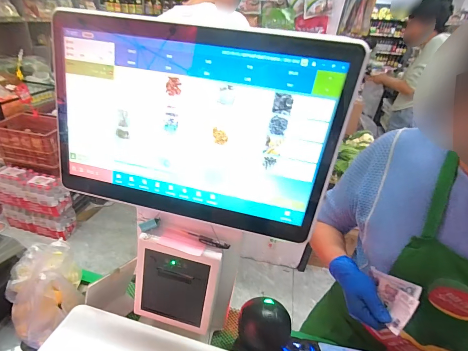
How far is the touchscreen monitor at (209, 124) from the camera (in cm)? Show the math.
Endpoints: (52, 66), (355, 98)
Actual span: about 39.2 cm
Span in pixels = sqrt((355 - 52)^2 + (98 - 66)^2) = 305 px
Focal length: about 290 px
Depth = focal length * actual span / span in pixels = 290 * 39.2 / 305 = 37.3 cm
